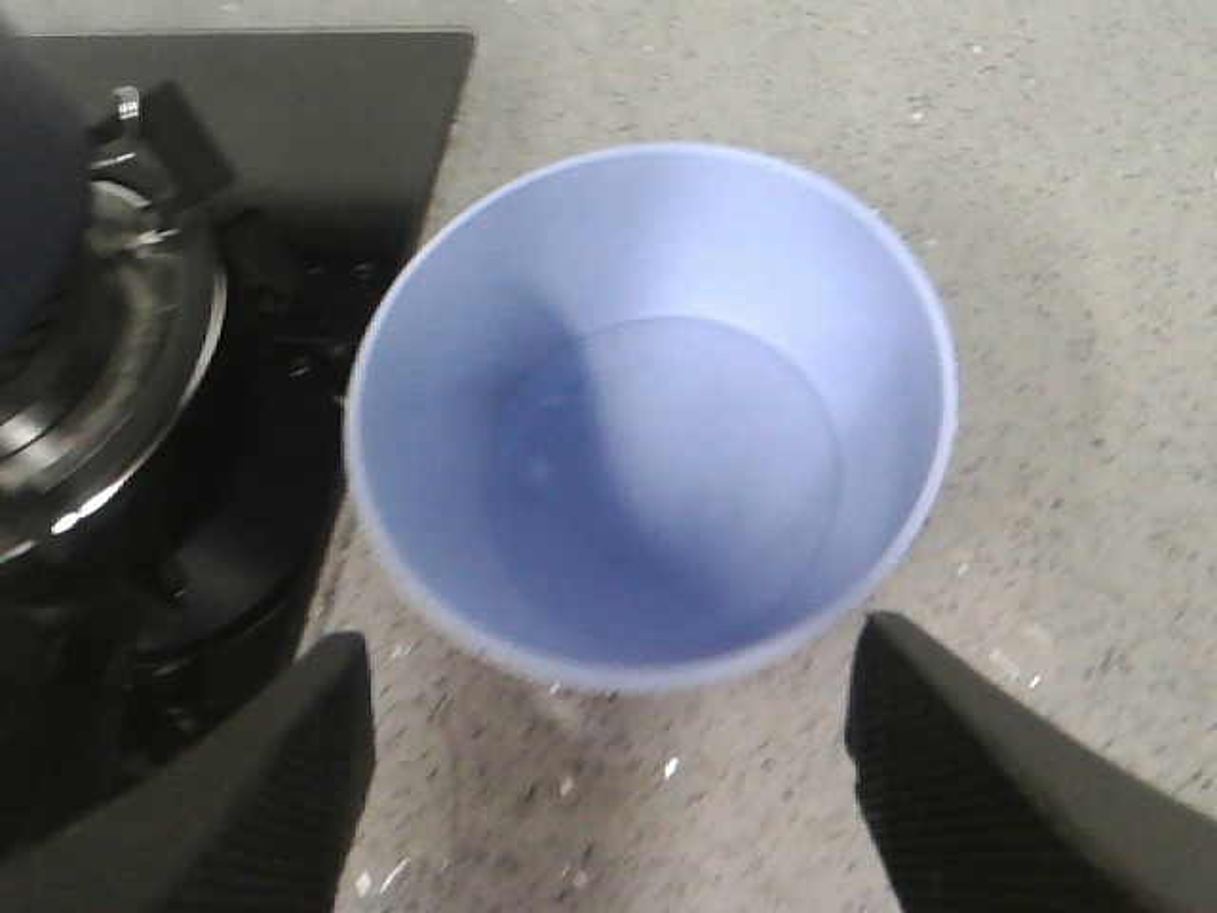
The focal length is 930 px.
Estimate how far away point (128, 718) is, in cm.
27.5
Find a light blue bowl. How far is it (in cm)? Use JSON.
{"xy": [653, 409], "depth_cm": 29.0}
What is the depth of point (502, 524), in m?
0.27
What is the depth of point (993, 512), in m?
0.27
